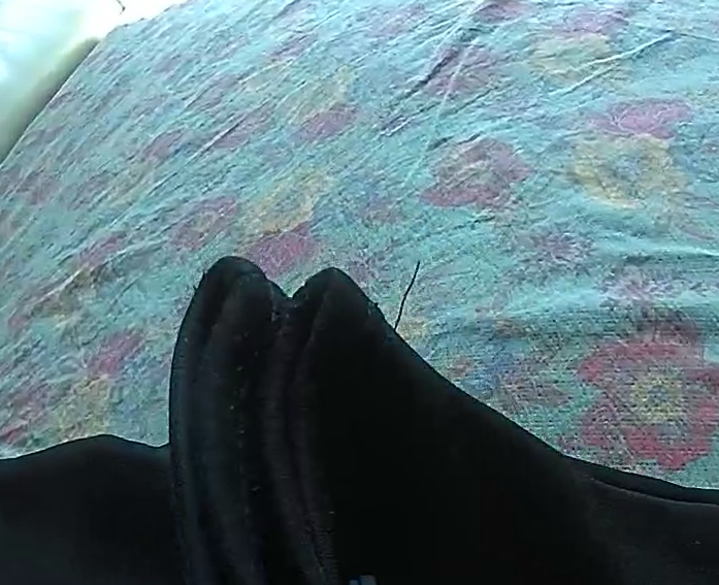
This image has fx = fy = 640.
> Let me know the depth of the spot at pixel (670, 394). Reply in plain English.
I'd say 27.6 cm.
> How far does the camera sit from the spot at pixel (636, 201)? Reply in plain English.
That's 36.6 cm.
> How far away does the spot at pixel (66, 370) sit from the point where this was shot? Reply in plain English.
53.6 cm.
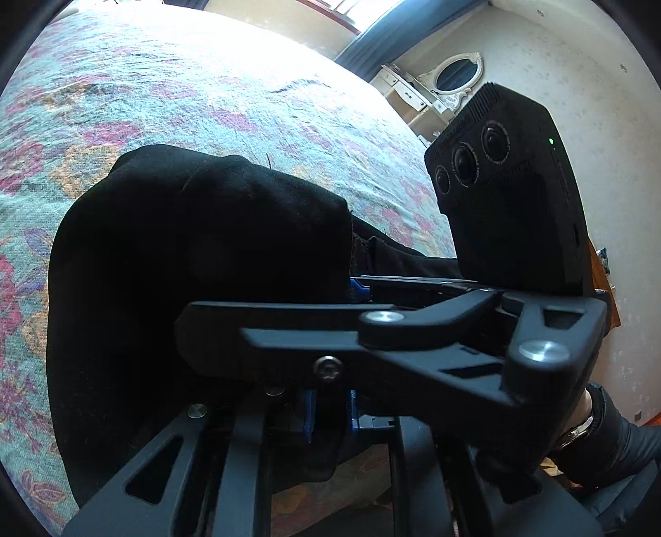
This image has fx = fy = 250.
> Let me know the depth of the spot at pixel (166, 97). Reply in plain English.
I'd say 20.6 cm.
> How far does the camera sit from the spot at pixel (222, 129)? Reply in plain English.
That's 24.6 cm.
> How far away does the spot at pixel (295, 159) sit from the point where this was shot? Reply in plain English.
29.5 cm.
